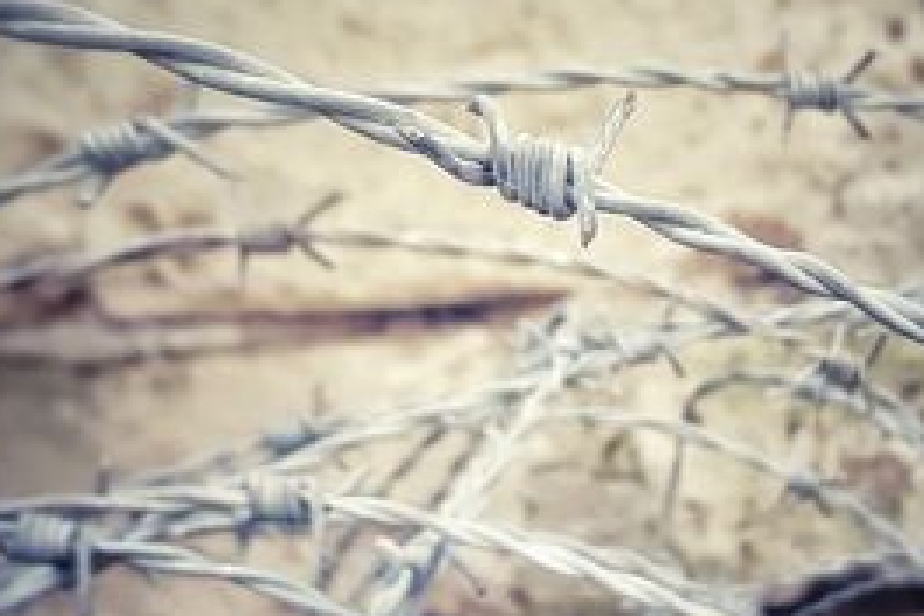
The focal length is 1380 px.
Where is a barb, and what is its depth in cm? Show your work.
Position in the image: (134, 152)
Endpoints: (75, 159), (225, 166)
Span in the image = sqrt((225 - 75)^2 + (166 - 159)^2) = 150 px
Real span: about 2.9 cm
Distance from the camera = focal length * real span / span in the image = 1380 * 2.9 / 150 = 26.7 cm
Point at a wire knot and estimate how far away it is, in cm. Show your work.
Position in the image: (551, 166)
Endpoints: (491, 148), (596, 180)
Span in the image = sqrt((596 - 491)^2 + (180 - 148)^2) = 110 px
Real span: about 1.5 cm
Distance from the camera = focal length * real span / span in the image = 1380 * 1.5 / 110 = 18.8 cm
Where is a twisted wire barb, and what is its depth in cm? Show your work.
Position in the image: (50, 551)
Endpoints: (12, 519), (92, 586)
Span in the image = sqrt((92 - 12)^2 + (586 - 519)^2) = 104 px
Real span: about 1.6 cm
Distance from the camera = focal length * real span / span in the image = 1380 * 1.6 / 104 = 21.2 cm
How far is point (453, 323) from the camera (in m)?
0.34
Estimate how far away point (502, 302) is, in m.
0.34
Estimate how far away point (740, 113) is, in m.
0.36
